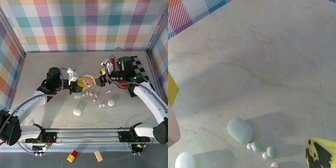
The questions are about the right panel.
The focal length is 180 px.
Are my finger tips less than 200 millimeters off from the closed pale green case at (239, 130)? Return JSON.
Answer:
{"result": false}
